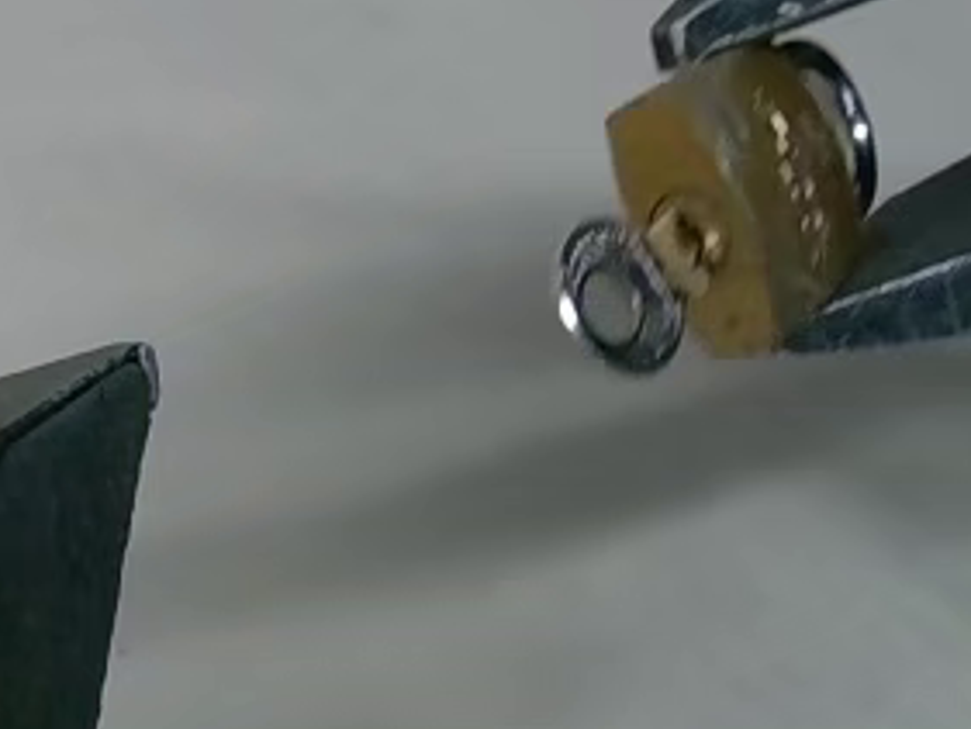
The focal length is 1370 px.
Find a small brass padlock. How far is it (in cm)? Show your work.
Location: (744, 157)
Edge pixels: (718, 57), (718, 354)
Size in the image = 354 − 57 = 297 px
Actual size ≈ 2.6 cm
Depth = focal length × actual size / size in the image = 1370 × 2.6 / 297 = 12.0 cm
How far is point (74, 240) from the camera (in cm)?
22.3
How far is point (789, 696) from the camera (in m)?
0.24
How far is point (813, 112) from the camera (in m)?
0.12
